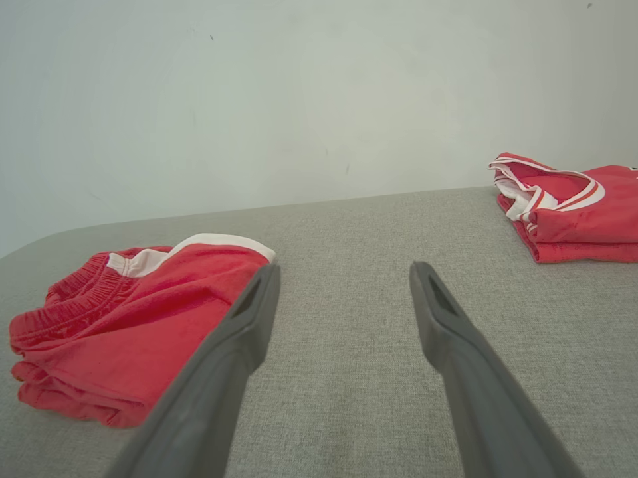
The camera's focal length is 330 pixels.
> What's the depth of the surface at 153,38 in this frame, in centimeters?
Somewhere near 60.5 centimeters.
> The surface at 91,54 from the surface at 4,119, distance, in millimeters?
About 284 millimeters, straight-line.
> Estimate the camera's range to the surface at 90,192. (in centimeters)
I'd estimate 78.0 centimeters.
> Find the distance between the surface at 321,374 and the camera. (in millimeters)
I'd estimate 204 millimeters.
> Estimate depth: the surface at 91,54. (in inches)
Somewhere near 25.2 inches.
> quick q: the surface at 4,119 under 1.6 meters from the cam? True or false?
True
